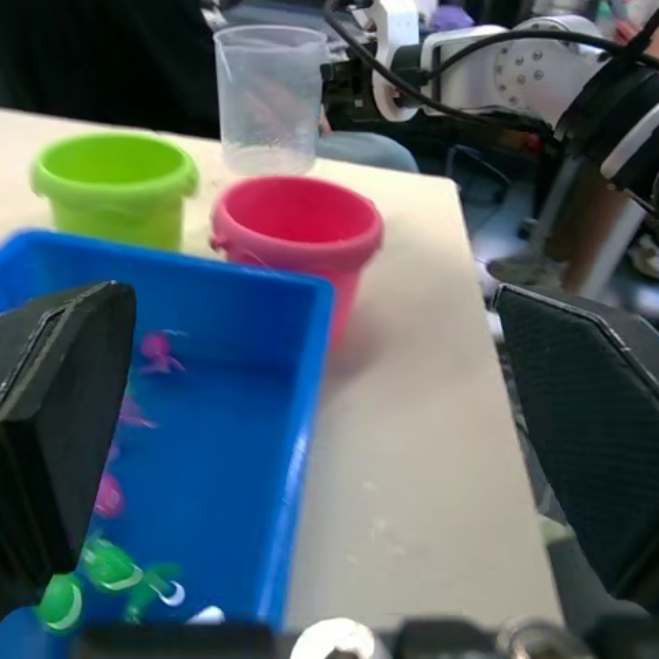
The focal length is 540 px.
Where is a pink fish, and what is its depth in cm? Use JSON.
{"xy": [154, 346], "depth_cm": 33.5}
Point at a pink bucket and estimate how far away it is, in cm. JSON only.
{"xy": [288, 223], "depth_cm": 40.4}
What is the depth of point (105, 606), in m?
0.210
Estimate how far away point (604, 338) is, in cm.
7.0
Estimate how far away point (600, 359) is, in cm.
6.9
